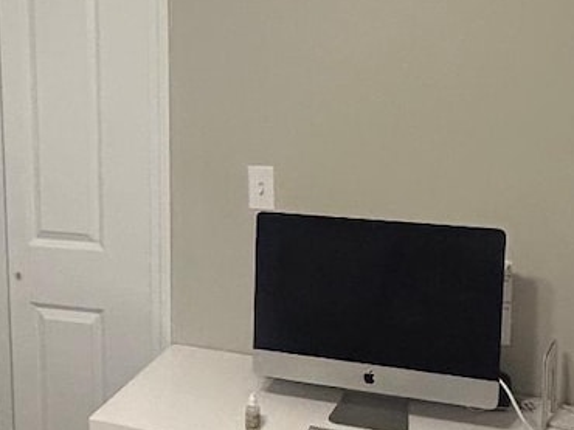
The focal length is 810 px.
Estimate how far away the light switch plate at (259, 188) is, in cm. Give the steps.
Opposite edges: (260, 165), (262, 211)
Real size ≈ 12.1 cm
Apparent size = √((262 − 260)² + (211 − 165)²) = 46 px
Depth = focal length × real size / apparent size = 810 × 12.1 / 46 = 213.1 cm
